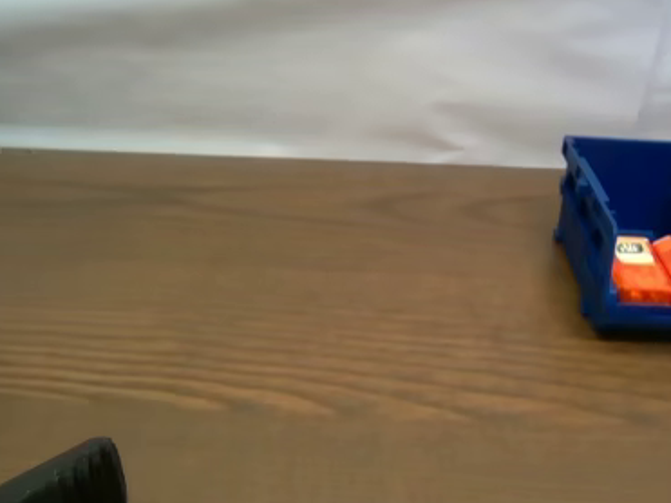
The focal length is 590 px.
What distance is there between point column 297, row 116 and the orange candy at column 652, row 272?
A. 66.8 cm
B. 35.2 cm
Answer: B. 35.2 cm
How far away does point column 125, row 351 sit from the point where this was shot?
A. 55.3 cm
B. 37.2 cm
Answer: B. 37.2 cm
Which has the larger depth value, the orange candy at column 652, row 272 or point column 136, row 33?
A. point column 136, row 33
B. the orange candy at column 652, row 272
Answer: A. point column 136, row 33
Which one is closer to the lens, point column 348, row 326 or point column 297, row 116, in this image?
A. point column 297, row 116
B. point column 348, row 326
Answer: B. point column 348, row 326
need distance point column 369, row 37 to point column 131, row 304
A. 19.1 cm
B. 30.6 cm
Answer: B. 30.6 cm
Could you check if point column 131, row 304 is closer to the camera than 20 cm?
A. No
B. Yes
Answer: A. No
Give the depth of point column 653, row 364 relative to the camera.
A. 58.6 cm
B. 34.2 cm
Answer: B. 34.2 cm
